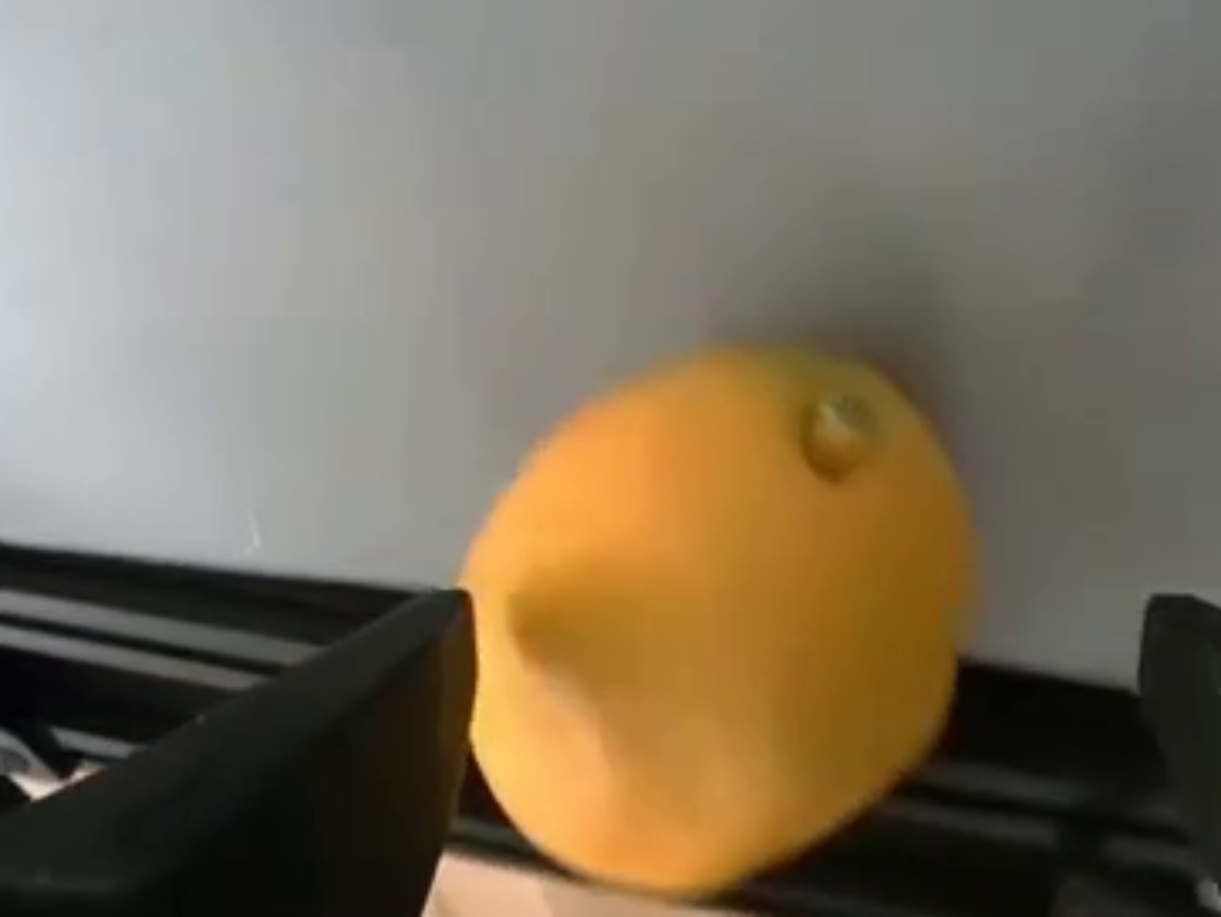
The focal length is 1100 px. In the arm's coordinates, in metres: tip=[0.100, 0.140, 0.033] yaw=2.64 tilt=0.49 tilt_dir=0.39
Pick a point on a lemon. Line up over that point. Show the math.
Lemon: pixel (720, 615)
Going straight down, the gripper lands at: (815, 638)
Gap right in the image ≈ -0.009 m
Gap up in the image ≈ 0.004 m
Image right, in the arm's axes = (cos(yaw), sin(yaw)) = (cos(2.64), sin(2.64)) = (-0.877, 0.481)
Image up, in the arm's axes = (-sin(yaw), cos(yaw)) = (-0.481, -0.877)
Move = gap right · image right + gap up · image up = -0.009 · (-0.877, 0.481) + 0.004 · (-0.481, -0.877) = (0.006, -0.008) m
Target = tip + move = (0.100, 0.140) + (0.006, -0.008) = (0.106, 0.132) m
Length of the move = √(0.006² + (-0.008)²) = 0.010 m
Lined up already (within 0.02 m)? 0.010 < 0.02, so yes
